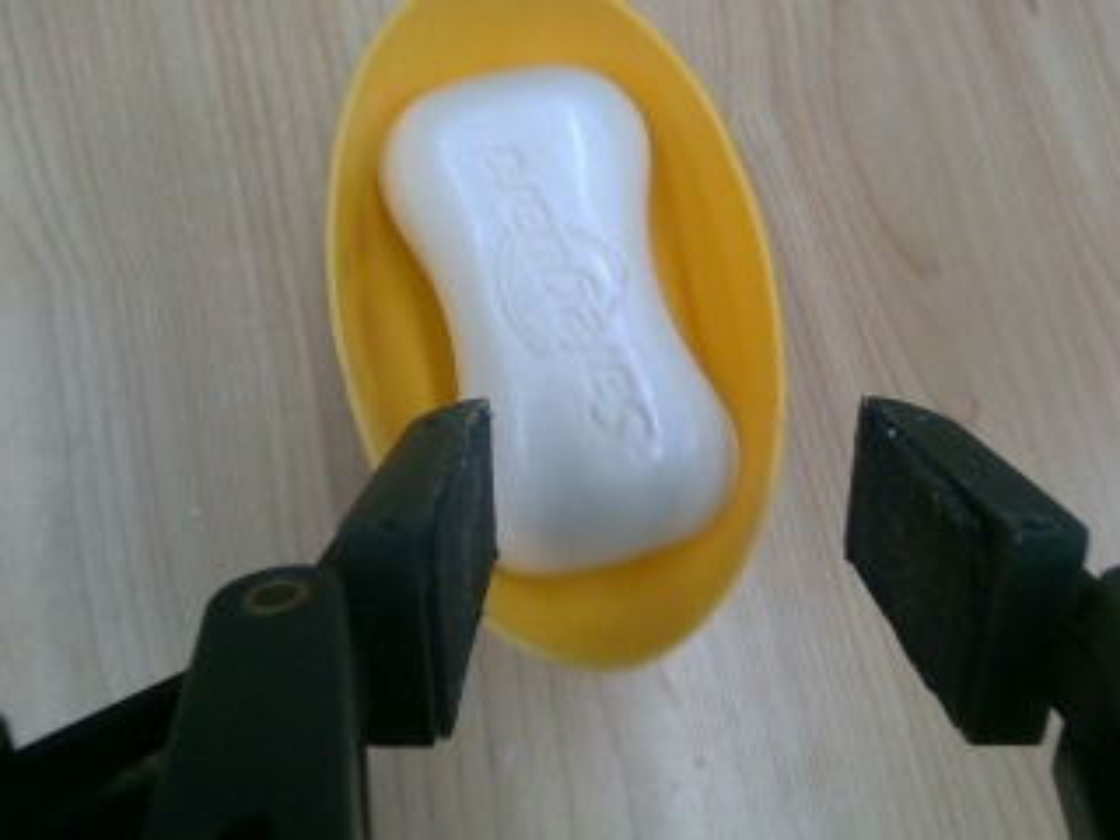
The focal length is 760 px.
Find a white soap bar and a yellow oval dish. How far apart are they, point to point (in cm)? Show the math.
White soap bar: at (516, 166), depth ≈ 13.1 cm
Yellow oval dish: at (603, 617), depth ≈ 12.7 cm
Gap across the image ≈ 7.8 cm
Depth gap = 13.1 - 12.7 = 0.4 cm
Straight-line distance = √(gap across the image² + depth gap²) = √(7.8² + 0.4²) = 7.8 cm
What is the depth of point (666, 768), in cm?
17.2
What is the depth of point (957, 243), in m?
0.209
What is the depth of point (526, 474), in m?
0.126
